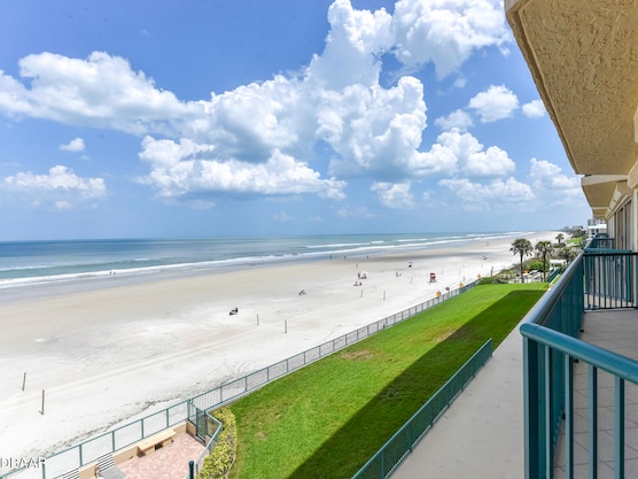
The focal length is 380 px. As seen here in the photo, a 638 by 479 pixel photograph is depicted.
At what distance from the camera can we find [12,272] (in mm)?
58273

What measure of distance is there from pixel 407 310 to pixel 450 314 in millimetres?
3134

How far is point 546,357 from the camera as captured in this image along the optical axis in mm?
1733

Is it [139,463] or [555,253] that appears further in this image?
[555,253]

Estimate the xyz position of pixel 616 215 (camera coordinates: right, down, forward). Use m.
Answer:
(12.77, -1.03, 16.05)

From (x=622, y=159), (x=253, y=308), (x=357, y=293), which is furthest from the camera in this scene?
(x=357, y=293)

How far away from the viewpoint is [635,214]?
7881mm

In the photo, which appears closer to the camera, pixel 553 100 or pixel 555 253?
pixel 553 100

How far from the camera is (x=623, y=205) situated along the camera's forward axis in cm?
1281

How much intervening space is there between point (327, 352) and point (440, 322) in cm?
632

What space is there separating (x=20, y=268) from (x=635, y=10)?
272 feet

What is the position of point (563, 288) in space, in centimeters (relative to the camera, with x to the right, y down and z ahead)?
(195, 39, 298)

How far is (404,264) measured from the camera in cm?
5862

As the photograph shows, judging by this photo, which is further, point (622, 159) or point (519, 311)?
point (519, 311)

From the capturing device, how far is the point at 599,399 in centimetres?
343

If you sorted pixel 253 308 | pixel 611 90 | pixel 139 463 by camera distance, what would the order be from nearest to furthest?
pixel 611 90, pixel 139 463, pixel 253 308

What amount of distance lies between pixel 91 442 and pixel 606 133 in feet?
45.7

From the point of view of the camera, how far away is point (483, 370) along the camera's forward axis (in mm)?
8774

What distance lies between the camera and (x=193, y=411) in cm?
1199

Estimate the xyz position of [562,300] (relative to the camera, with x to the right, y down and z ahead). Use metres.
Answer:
(2.22, 0.56, 3.42)

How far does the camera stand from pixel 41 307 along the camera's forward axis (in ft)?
102

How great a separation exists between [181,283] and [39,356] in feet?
76.3

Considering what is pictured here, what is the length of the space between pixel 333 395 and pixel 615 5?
11.7m
